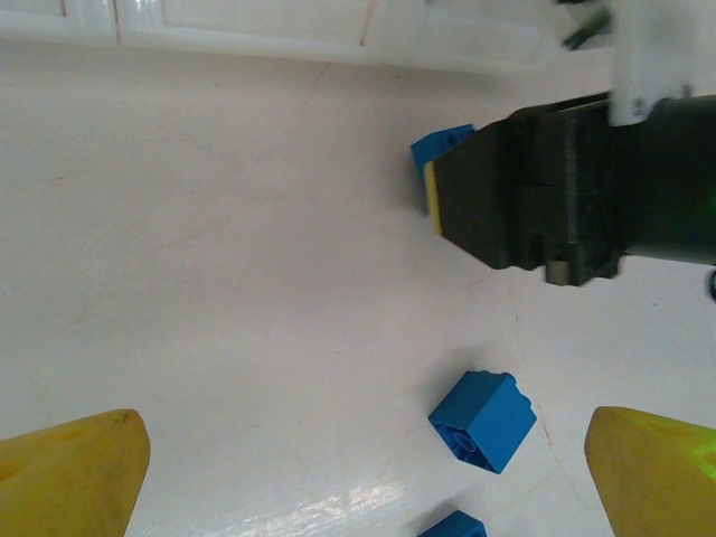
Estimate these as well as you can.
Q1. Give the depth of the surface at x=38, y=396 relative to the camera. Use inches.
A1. The depth is 6.3 in.

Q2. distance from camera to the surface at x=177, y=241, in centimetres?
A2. About 19.1 cm.

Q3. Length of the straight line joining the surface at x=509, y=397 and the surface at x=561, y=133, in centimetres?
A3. Close to 14.2 cm.

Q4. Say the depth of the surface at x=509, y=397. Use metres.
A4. I'd estimate 0.226 m.

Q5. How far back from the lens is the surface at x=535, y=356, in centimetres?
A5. I'd estimate 28.2 cm.

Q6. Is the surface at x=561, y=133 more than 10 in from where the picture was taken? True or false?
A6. false

